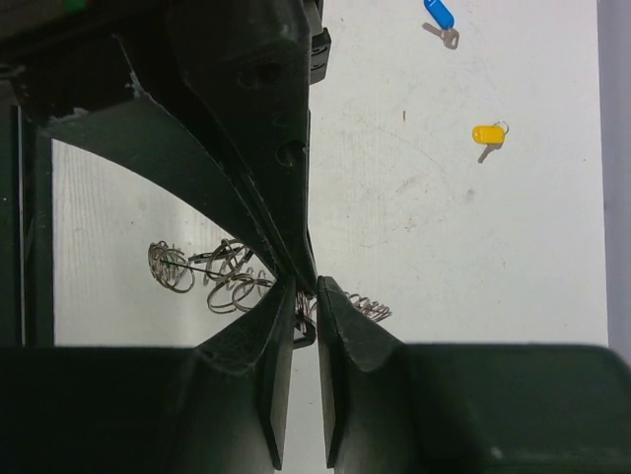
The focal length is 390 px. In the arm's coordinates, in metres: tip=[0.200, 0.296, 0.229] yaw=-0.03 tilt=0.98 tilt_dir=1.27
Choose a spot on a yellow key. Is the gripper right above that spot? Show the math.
Yellow key: at (485, 133)
Going straight down, the gripper lands at: (305, 284)
Gap right in the picture ≈ 0.328 m
Gap up in the picture ≈ 0.168 m
Picture right, in the arm's axes = (cos(yaw), sin(yaw)) = (cos(-0.03), sin(-0.03)) = (1.000, -0.030)
Picture up, in the arm's axes = (-sin(yaw), cos(yaw)) = (0.030, 1.000)
Move = gap right × picture right + gap up × picture up = 0.328 × (1.000, -0.030) + 0.168 × (0.030, 1.000) = (0.333, 0.158) m
Goal = tip + move = (0.200, 0.296) + (0.333, 0.158) = (0.533, 0.454) m
Length of the move = √(0.333² + 0.158²) = 0.369 m
Lined up (within 0.02 m)? 0.369 ≥ 0.02, so no
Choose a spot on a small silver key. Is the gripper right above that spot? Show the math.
Small silver key: at (450, 37)
Going straight down, the gripper lands at: (305, 284)
Gap right in the picture ≈ 0.272 m
Gap up in the picture ≈ 0.280 m
Picture right, in the arm's axes = (cos(yaw), sin(yaw)) = (cos(-0.03), sin(-0.03)) = (1.000, -0.030)
Picture up, in the arm's axes = (-sin(yaw), cos(yaw)) = (0.030, 1.000)
Move = gap right × picture right + gap up × picture up = 0.272 × (1.000, -0.030) + 0.280 × (0.030, 1.000) = (0.280, 0.272) m
Goal = tip + move = (0.200, 0.296) + (0.280, 0.272) = (0.480, 0.568) m
Length of the move = √(0.280² + 0.272²) = 0.390 m
Lined up (within 0.02 m)? 0.390 ≥ 0.02, so no
